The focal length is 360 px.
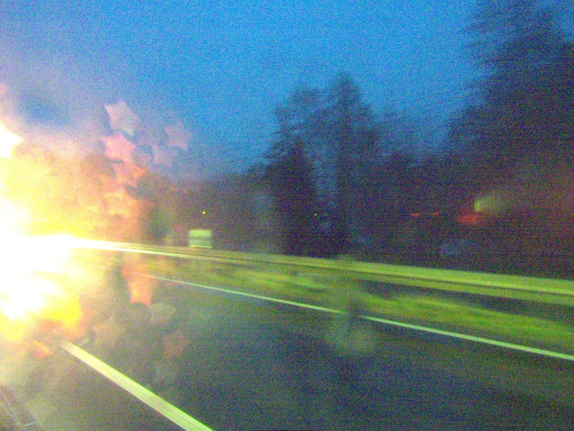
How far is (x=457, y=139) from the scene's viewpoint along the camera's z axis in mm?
40014

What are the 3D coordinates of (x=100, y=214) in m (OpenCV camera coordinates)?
(-25.07, -0.08, 48.03)

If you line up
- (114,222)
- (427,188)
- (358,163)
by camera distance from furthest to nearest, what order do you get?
(114,222) > (358,163) > (427,188)

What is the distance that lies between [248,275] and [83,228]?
28.5 m

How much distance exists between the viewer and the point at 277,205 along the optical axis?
186 feet

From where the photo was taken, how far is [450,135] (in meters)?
41.4

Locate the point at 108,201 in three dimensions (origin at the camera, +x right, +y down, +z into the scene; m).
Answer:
(-24.14, -1.88, 48.46)

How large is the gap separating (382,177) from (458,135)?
17.3 metres

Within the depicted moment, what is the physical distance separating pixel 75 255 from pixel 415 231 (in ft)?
84.5

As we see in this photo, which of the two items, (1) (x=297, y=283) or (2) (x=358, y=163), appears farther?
(1) (x=297, y=283)

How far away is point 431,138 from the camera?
3649 centimetres

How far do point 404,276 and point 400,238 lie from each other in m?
4.62

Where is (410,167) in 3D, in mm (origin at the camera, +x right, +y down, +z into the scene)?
(9437, -3593, 27381)

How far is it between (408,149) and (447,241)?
13.0m

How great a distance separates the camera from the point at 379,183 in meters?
30.1

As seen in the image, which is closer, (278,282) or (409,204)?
(409,204)

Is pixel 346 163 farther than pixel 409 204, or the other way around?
pixel 346 163

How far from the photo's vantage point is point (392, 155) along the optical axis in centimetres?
2922

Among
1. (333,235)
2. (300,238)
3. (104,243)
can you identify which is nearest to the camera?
(104,243)

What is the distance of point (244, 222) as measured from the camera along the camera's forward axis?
6480 centimetres

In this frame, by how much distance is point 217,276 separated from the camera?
44668 millimetres

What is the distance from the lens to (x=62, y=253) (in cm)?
971

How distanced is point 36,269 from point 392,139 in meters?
26.3
